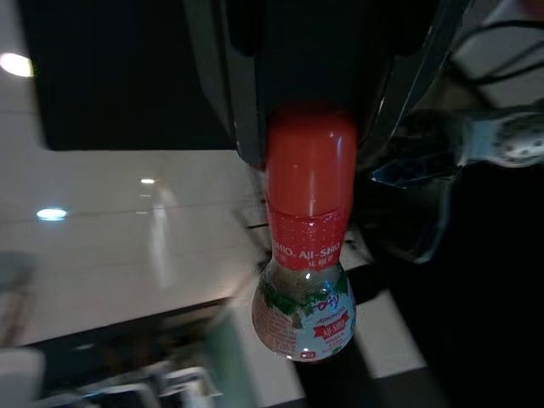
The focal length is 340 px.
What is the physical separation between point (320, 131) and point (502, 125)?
31.1 cm

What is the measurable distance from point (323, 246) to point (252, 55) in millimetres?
59

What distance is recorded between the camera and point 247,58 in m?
0.064

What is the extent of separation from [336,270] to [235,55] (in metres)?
0.075

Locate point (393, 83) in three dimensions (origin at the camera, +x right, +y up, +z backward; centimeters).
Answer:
(2.5, 2.6, -7.0)

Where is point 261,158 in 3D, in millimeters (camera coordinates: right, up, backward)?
(-3, 13, -89)

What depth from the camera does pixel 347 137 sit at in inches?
3.40

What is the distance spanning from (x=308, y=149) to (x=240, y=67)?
0.028 meters

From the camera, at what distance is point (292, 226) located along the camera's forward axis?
0.099 meters

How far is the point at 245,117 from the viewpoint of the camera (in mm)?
76

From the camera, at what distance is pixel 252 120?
0.076m

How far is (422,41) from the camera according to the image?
0.206 feet

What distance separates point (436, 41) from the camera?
0.209ft

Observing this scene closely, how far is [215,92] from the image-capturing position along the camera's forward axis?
7.1 cm

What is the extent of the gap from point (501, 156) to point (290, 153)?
0.318 m

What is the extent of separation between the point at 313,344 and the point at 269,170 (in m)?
0.062

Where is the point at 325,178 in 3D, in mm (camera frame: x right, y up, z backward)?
(14, 8, -90)

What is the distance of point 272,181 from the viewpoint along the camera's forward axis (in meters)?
0.096
